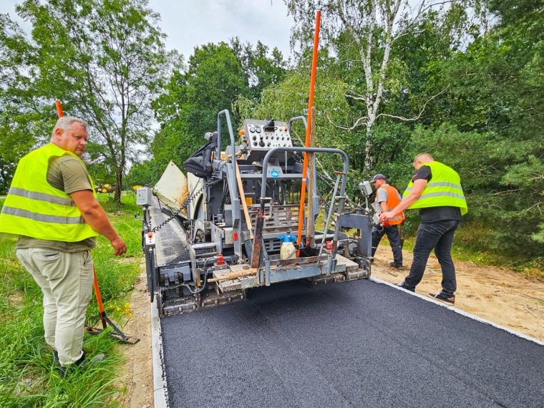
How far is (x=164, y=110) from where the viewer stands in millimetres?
16867

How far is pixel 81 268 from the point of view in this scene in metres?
2.19

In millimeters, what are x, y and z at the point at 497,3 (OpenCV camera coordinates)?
(4017, -3575, 5052)

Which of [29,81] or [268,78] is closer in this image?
[29,81]

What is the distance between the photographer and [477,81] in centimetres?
547

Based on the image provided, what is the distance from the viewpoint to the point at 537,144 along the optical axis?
4.36m

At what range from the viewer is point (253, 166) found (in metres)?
4.20

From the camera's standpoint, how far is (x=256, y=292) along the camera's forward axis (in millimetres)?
3784

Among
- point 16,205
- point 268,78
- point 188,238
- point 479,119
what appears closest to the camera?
point 16,205

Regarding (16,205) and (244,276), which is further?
(244,276)

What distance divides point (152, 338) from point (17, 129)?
53.0 feet

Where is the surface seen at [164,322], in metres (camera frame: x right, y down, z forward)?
(-1.27, 1.40, 3.04)

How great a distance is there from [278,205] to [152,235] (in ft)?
6.16

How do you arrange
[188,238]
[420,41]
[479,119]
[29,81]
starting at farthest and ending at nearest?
[29,81], [420,41], [479,119], [188,238]

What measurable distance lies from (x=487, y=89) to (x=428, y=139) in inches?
47.7

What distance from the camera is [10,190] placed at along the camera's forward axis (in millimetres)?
2012

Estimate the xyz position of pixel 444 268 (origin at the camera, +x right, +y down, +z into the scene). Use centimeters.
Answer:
(231, 87, 361)

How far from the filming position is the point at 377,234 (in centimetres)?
544

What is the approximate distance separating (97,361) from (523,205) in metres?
6.47

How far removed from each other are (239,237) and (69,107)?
15.3m

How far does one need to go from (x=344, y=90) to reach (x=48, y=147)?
819 cm

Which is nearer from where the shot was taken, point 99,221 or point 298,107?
point 99,221

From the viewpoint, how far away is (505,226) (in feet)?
16.4
